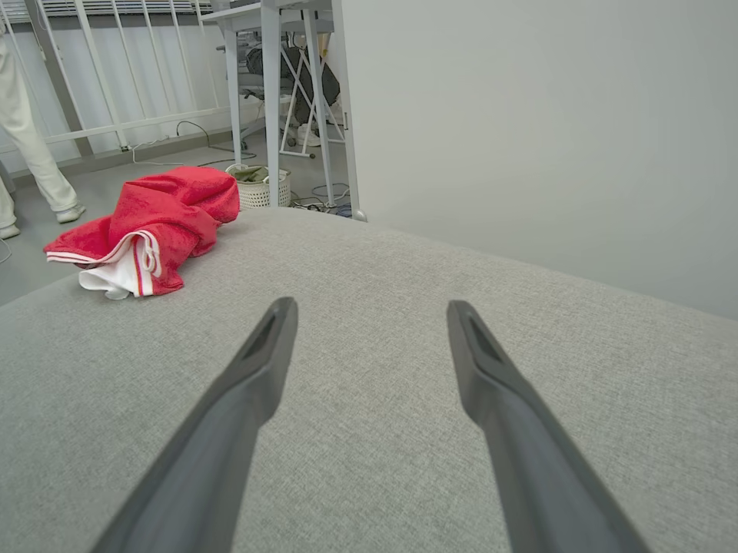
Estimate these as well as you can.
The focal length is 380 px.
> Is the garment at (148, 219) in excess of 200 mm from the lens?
Yes
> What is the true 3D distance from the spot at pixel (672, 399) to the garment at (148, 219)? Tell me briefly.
474 mm or so.
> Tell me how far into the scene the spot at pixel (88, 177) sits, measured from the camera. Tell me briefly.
2427 mm, roughly.
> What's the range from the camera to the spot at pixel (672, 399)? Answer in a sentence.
It's about 225 mm away.
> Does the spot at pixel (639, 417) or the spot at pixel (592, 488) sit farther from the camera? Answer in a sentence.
The spot at pixel (639, 417) is further away.
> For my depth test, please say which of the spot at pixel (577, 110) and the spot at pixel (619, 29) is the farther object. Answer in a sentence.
I think the spot at pixel (577, 110).
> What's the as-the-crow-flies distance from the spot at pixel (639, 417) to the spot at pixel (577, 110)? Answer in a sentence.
I'd say 418 mm.
